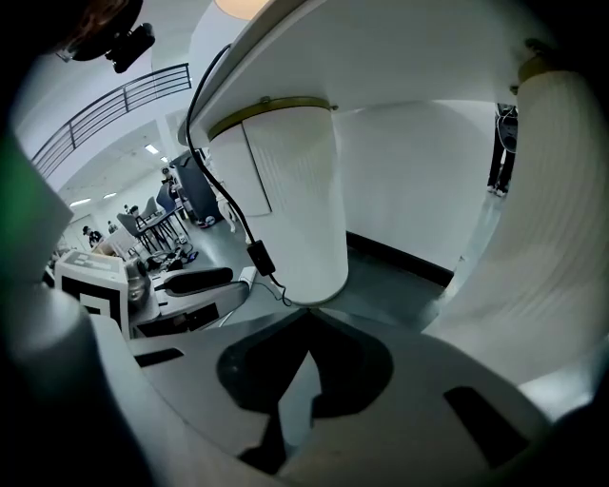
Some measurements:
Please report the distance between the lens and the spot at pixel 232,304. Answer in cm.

14.7 cm

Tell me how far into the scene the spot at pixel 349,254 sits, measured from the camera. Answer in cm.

85.8 cm

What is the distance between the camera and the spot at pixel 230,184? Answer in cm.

33.9 cm

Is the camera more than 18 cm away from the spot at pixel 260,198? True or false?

True

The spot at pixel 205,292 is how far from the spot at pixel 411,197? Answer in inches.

26.3 in

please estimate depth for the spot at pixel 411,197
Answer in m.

0.487 m

